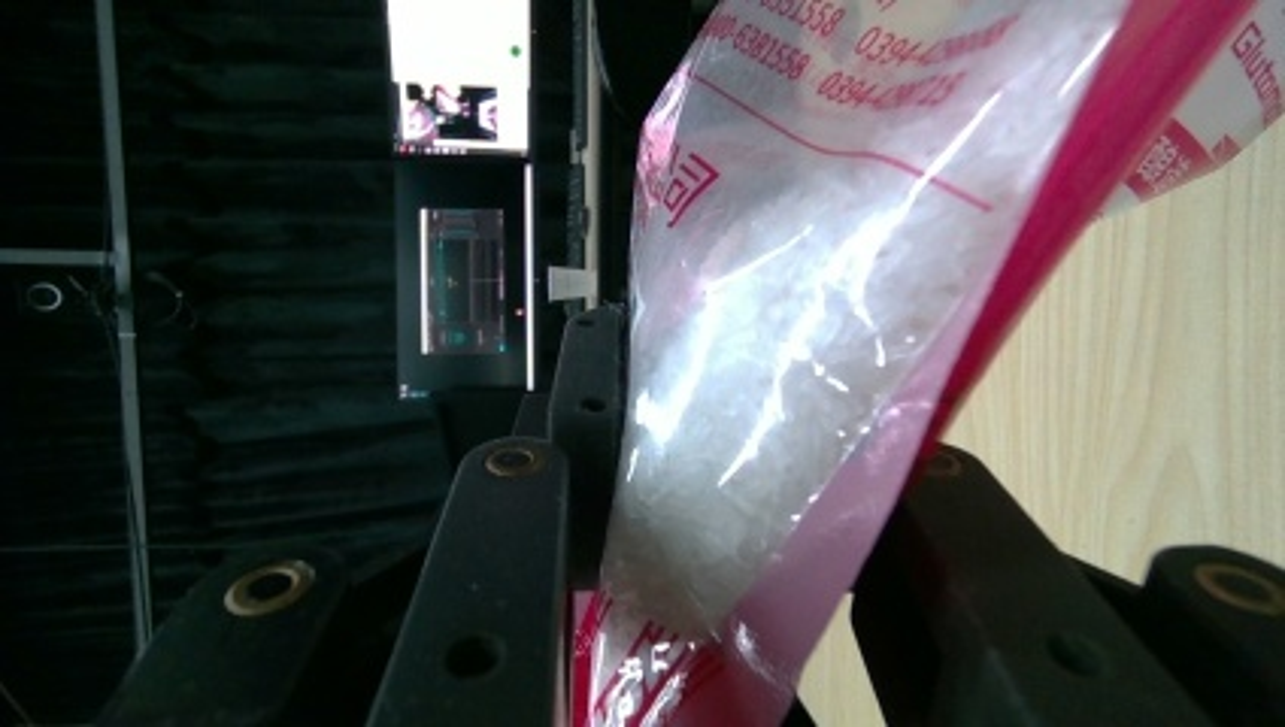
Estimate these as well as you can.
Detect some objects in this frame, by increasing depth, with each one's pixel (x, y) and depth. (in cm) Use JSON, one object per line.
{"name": "computer monitor", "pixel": [459, 71], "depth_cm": 174.0}
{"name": "computer monitor", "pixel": [465, 292], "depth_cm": 178.6}
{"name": "black curtain", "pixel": [259, 171], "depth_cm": 198.6}

